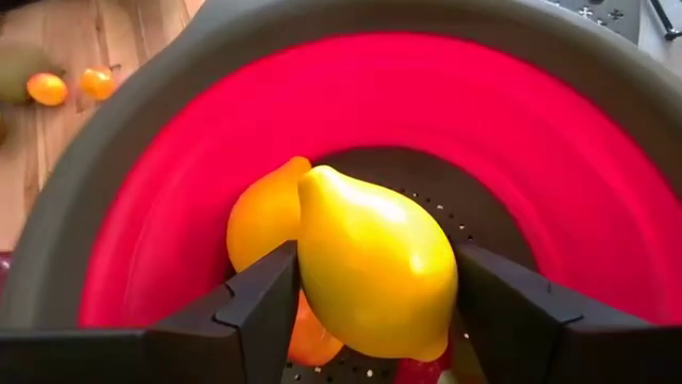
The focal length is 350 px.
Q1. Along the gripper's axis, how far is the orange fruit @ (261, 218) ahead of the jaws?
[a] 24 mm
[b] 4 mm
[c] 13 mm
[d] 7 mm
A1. a

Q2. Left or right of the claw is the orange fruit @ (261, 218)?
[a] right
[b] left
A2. b

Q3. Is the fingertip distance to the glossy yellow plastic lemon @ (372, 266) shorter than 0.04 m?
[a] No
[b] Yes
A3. b

